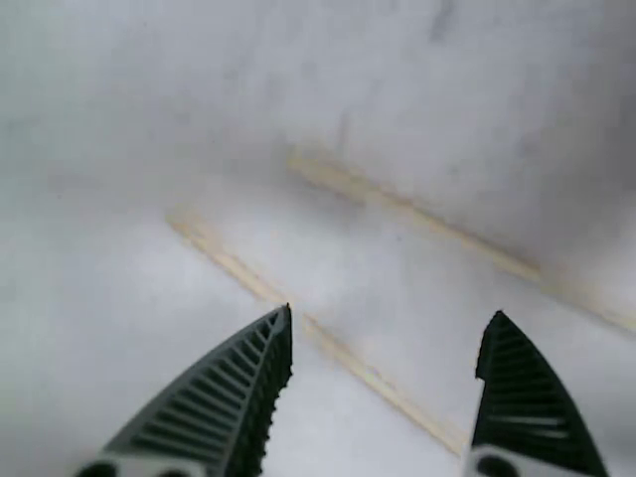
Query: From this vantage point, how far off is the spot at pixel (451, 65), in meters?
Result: About 0.14 meters.
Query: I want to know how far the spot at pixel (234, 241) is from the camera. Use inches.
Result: I'd estimate 6 inches.
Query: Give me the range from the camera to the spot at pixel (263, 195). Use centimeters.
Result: Its depth is about 16 centimeters.
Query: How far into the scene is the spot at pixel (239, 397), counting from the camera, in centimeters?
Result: 9 centimeters, roughly.
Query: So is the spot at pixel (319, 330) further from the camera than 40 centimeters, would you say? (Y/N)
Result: N.
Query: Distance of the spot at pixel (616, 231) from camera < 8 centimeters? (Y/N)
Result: N.
